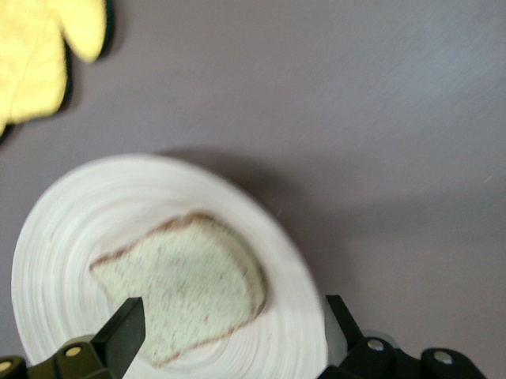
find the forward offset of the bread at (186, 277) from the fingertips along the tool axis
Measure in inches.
3.3in more.
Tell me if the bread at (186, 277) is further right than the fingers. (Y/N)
N
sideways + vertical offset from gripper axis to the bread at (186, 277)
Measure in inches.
Shift 1.7in left and 0.8in down.
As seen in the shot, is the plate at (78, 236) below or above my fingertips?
In the shot, the plate at (78, 236) is above the fingertips.
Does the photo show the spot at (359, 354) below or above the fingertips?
In the photo, the spot at (359, 354) is below the fingertips.
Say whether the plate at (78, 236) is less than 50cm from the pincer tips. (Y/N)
Y
